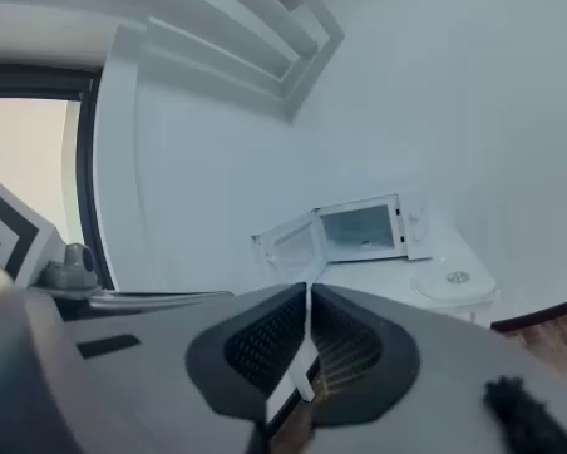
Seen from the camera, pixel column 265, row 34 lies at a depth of 76.4 cm.
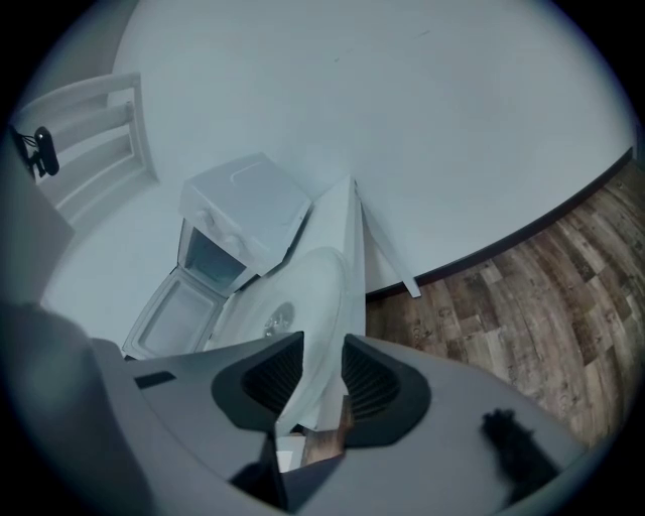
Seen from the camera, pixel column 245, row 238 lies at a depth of 26.8 cm.
